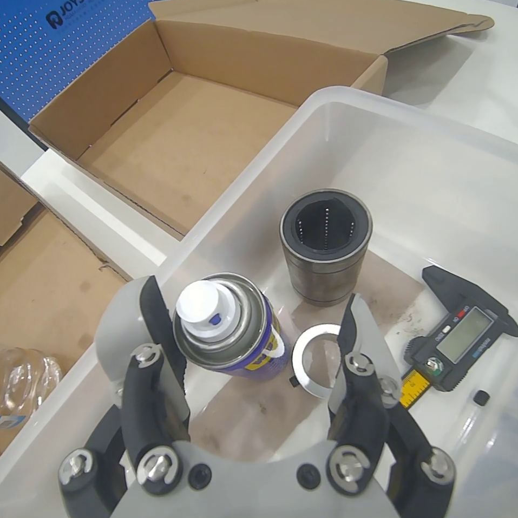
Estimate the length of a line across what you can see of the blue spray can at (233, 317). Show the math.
True size ≈ 4.2 cm
Opposite edges: (225, 373), (240, 275)
Apparent size = √((240 − 225)² + (373 − 275)²) = 99 px
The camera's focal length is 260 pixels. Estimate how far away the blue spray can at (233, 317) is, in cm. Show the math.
Depth = focal length × true size / apparent size = 260 × 4.2 / 99 = 11.0 cm
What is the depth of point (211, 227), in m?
0.133
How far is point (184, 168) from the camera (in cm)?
28.7
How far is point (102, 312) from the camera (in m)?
0.242
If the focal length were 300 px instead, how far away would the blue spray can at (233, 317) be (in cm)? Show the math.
Depth = focal length × true size / apparent size = 300 × 4.2 / 99 = 12.7 cm
